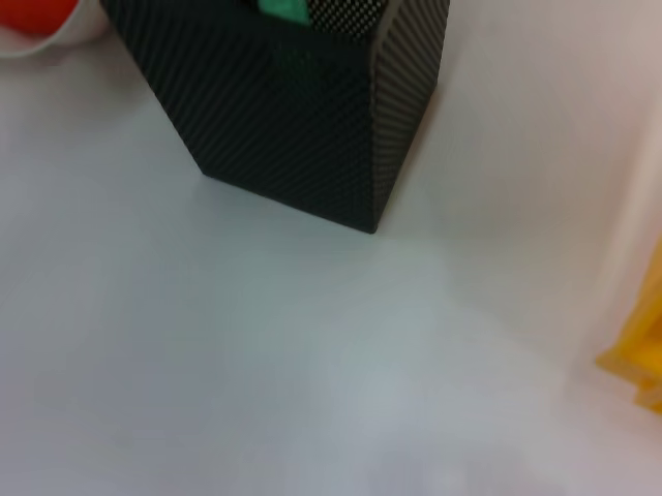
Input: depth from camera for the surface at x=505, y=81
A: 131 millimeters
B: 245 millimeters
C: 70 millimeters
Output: B
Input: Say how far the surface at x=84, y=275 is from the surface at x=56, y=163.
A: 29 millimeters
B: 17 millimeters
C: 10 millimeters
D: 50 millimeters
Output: D
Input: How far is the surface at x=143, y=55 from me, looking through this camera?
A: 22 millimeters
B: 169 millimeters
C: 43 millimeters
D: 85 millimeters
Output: B
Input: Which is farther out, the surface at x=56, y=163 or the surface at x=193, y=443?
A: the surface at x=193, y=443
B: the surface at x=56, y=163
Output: B
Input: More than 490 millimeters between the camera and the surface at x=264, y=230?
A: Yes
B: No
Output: B
